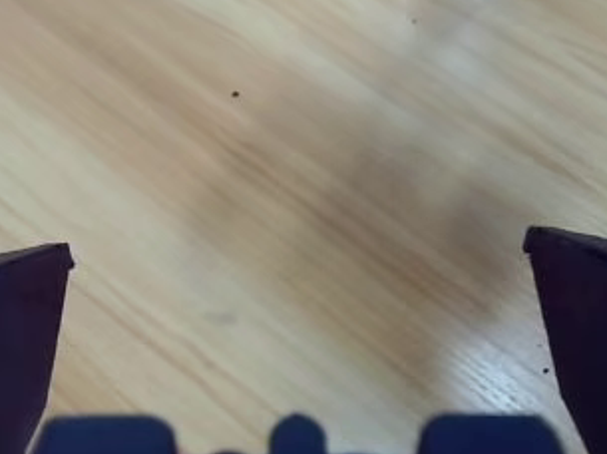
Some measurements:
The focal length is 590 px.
Query: Give me the range from the camera to the spot at column 118, row 120. No need to be exact. Write numbers in words.
Result: ten inches
Query: Let me check the distance from the spot at column 182, row 96 to the spot at column 494, row 186. No need to be exact. Write numbers in words.
Result: five inches
Query: How far away from the viewer does the spot at column 182, row 96 sit? No need to be exact. Write numbers in words.
Result: ten inches
Query: From this vantage point, how far off is the spot at column 293, row 148? No need to be exact. Write numbers in words.
Result: nine inches
Query: I'd like the distance from the camera to the spot at column 142, row 307. No need to be exact. Write numbers in words.
Result: ten inches
